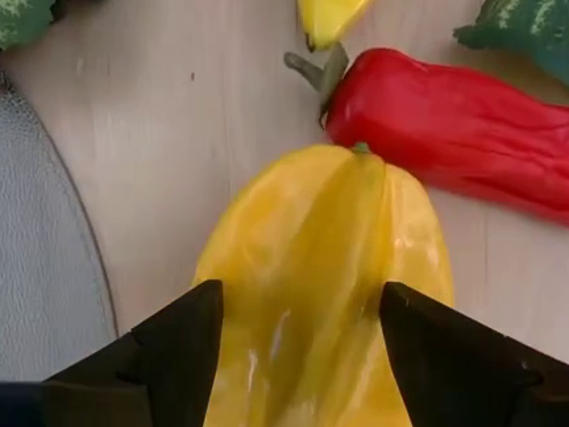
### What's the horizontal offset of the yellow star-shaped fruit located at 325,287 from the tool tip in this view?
right by 0.5 centimetres

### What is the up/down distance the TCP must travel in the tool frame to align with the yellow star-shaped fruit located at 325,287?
up by 0.6 centimetres

